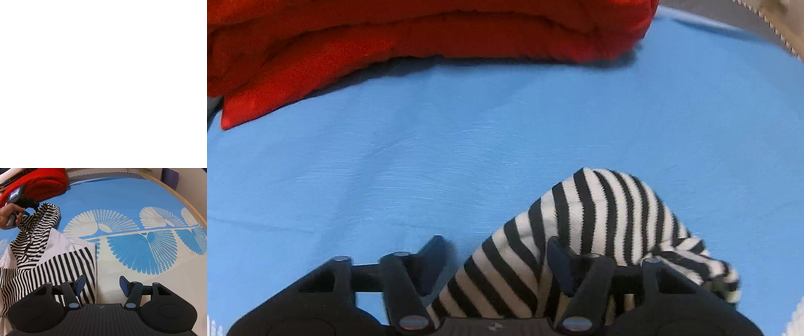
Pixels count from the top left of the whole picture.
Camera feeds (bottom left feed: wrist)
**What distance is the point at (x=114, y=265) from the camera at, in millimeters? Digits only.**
250

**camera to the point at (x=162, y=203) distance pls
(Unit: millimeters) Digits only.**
410

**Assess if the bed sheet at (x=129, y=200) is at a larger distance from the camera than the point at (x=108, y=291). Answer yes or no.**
Yes

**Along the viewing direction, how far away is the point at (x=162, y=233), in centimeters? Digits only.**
30.1

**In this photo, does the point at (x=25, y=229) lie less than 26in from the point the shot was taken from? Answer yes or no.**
Yes

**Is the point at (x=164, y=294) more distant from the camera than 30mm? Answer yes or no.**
Yes

